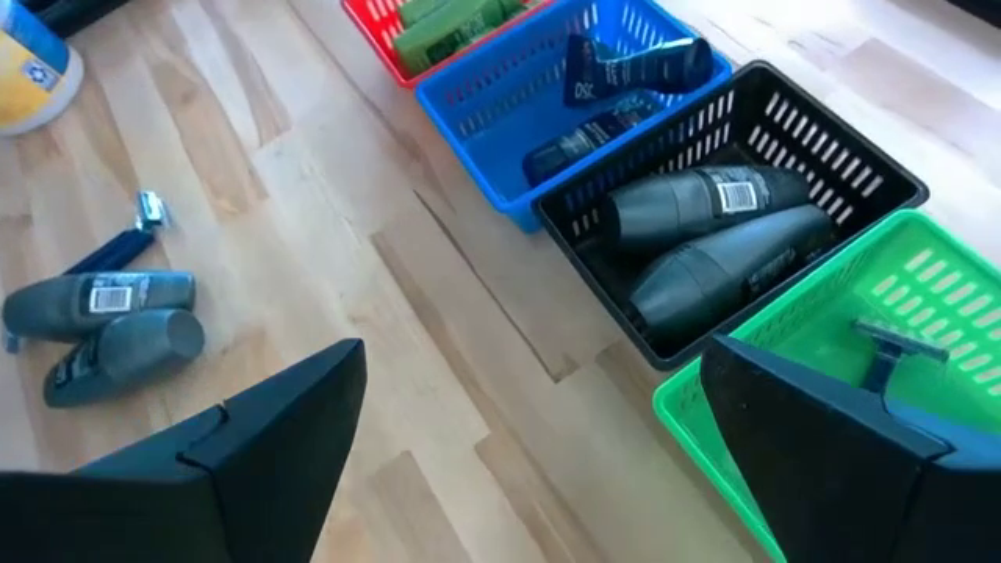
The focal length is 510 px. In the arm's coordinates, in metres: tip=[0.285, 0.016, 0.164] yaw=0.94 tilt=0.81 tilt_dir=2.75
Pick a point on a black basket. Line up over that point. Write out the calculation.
Black basket: at (759, 122)
Spot straight below the gripper: (600, 450)
Gap right in the image: about 0.107 m
Gap up in the image: about 0.179 m
Image right, in the arm's axes = (cos(yaw), sin(yaw)) = (cos(0.94), sin(0.94)) = (0.590, 0.808)
Image up, in the arm's axes = (-sin(yaw), cos(yaw)) = (-0.808, 0.590)
Move = gap right * image right + gap up * image up = 0.107 * (0.590, 0.808) + 0.179 * (-0.808, 0.590) = (-0.082, 0.192) m
Target = tip + move = (0.285, 0.016) + (-0.082, 0.192) = (0.203, 0.208) m
Distance to move = sqrt((-0.082)^2 + 0.192^2) = 0.209 m
Already lined up (within 0.02 m)? 0.209 >= 0.02, so no
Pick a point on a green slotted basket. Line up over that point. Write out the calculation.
Green slotted basket: at (904, 280)
Spot straight below the gripper: (600, 450)
Gap right in the image: about 0.153 m
Gap up in the image: about 0.073 m
Image right, in the arm's axes = (cos(yaw), sin(yaw)) = (cos(0.94), sin(0.94)) = (0.590, 0.808)
Image up, in the arm's axes = (-sin(yaw), cos(yaw)) = (-0.808, 0.590)
Move = gap right * image right + gap up * image up = 0.153 * (0.590, 0.808) + 0.073 * (-0.808, 0.590) = (0.031, 0.167) m
Target = tip + move = (0.285, 0.016) + (0.031, 0.167) = (0.316, 0.183) m
Distance to move = sqrt(0.031^2 + 0.167^2) = 0.170 m
Already lined up (within 0.02 m)? 0.170 >= 0.02, so no
